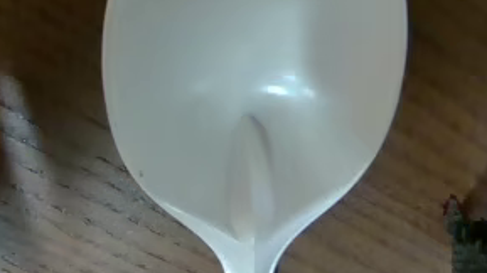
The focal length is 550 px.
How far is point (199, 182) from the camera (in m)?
0.083
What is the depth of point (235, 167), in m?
0.083
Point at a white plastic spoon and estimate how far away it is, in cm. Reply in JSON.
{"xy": [256, 16], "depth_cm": 7.2}
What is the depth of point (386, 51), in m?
0.072
